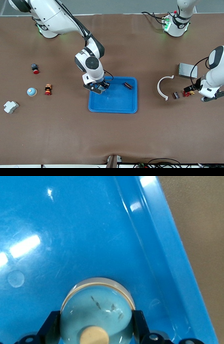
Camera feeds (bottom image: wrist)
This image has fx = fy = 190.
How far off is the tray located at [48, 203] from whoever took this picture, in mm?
Roughly 154 millimeters.
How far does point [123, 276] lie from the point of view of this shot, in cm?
Roughly 16 centimeters.
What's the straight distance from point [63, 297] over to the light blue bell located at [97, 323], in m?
Roughly 0.05 meters.
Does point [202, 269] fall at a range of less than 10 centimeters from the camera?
No.
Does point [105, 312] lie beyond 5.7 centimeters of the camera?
Yes.
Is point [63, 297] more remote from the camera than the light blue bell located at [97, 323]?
Yes.
